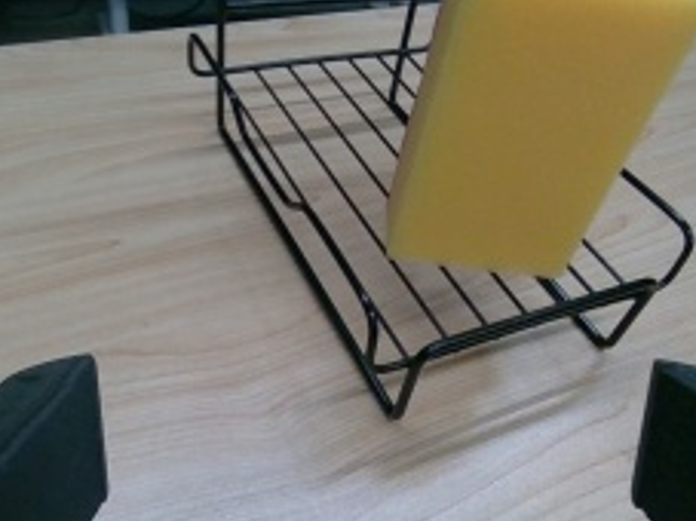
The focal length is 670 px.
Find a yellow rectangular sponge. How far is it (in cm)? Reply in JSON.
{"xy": [553, 62], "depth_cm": 19.2}
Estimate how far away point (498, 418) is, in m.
0.259
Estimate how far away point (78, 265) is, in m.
0.282
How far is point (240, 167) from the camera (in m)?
0.335
